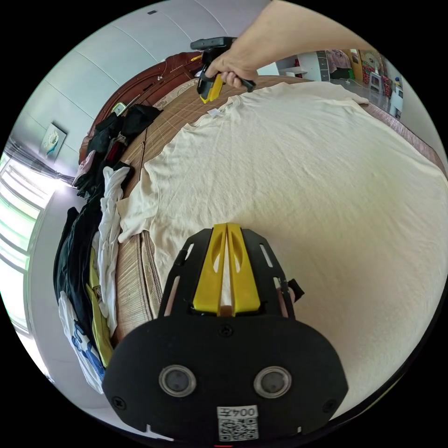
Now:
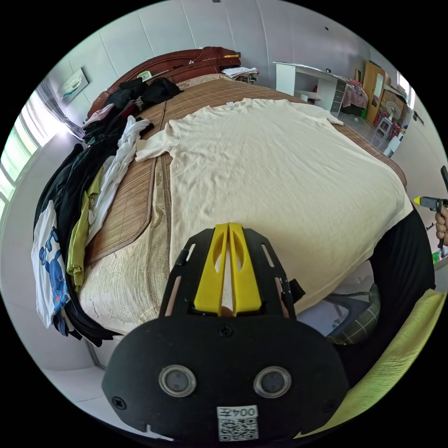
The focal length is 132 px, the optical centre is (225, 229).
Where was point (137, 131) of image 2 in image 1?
[117, 187]
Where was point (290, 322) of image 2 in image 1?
on the gripper
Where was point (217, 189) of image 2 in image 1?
hidden
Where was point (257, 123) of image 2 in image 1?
[265, 135]
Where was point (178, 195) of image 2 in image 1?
hidden
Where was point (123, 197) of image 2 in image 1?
[124, 295]
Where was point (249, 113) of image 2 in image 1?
[244, 119]
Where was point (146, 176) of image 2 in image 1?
[135, 268]
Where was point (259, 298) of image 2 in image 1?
on the gripper
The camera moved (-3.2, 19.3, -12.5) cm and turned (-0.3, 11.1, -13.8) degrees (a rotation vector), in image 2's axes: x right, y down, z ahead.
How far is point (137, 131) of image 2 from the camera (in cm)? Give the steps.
Same point in image 1: (117, 187)
Lens distortion: too large to triangulate
Estimated depth ≈ 45.0 cm
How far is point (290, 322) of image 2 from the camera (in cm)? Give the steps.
Same point in image 1: it moves with the camera, so can't triangulate
Estimated depth ≈ 4.7 cm
